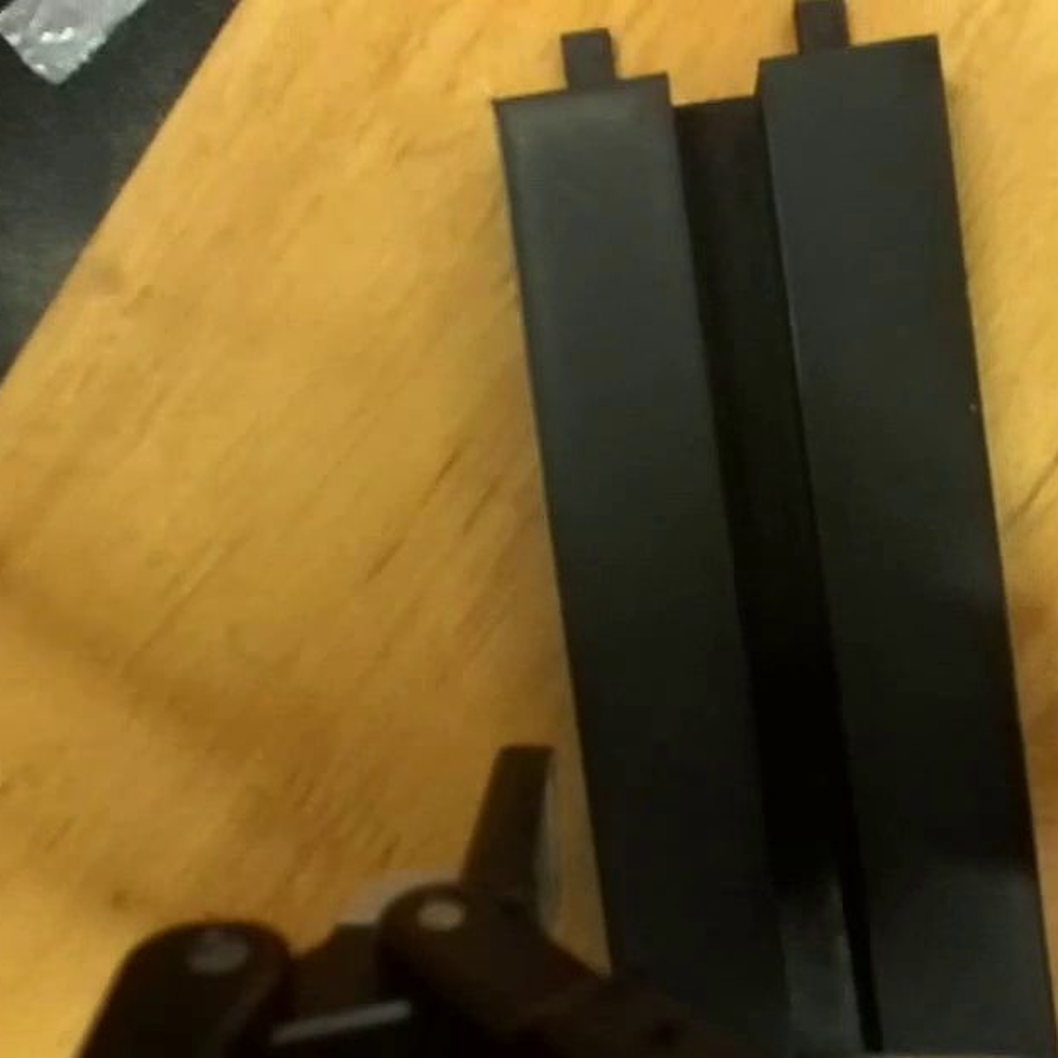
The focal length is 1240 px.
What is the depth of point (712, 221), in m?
0.186
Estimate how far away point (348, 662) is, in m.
0.197
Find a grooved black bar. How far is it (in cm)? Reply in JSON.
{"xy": [860, 146], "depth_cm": 17.8}
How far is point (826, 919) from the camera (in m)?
0.189
